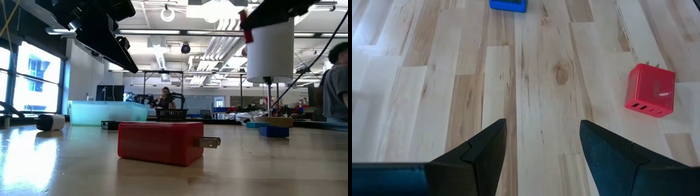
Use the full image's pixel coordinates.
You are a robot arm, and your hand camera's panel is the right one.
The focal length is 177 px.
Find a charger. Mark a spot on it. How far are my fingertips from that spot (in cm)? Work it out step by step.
Where the fingertips would meet: pixel (543, 130), depth ≈ 11.0 cm
Charger: pixel (650, 90), depth ≈ 21.2 cm
Forward = object depth - fingertip depth = 21.2 - 11.0 = 10.2 cm
Right of the fingertips ≈ 14.0 cm
Down from the fingertips ≈ -3.0 cm
Straight-line distance = sqrt(forward^2 + right^2 + down^2) = sqrt(10.2^2 + 14.0^2 + (-3.0)^2) = 17.6 cm
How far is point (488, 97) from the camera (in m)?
0.24
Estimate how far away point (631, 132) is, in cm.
21.9
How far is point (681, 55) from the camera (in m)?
0.26
